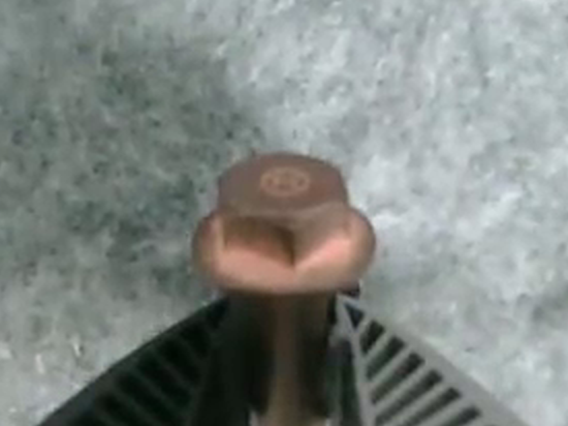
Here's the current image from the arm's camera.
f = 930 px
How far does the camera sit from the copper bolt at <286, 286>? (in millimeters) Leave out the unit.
105
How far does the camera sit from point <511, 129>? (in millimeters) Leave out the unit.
125
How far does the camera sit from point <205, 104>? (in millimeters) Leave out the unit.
129
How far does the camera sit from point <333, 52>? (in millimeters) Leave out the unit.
126
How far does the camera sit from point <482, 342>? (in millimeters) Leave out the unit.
131
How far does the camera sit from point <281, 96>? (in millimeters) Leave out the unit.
128
